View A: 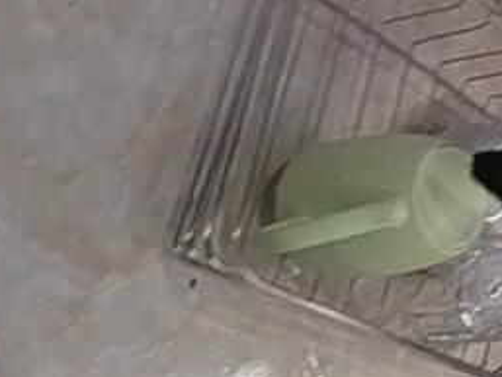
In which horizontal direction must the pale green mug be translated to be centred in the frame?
Left
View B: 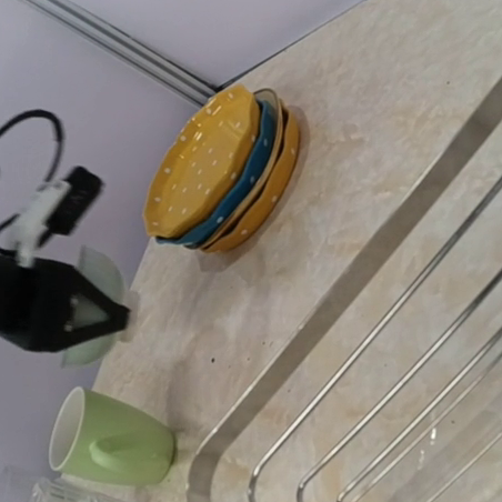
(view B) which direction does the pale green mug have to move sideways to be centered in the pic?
Right
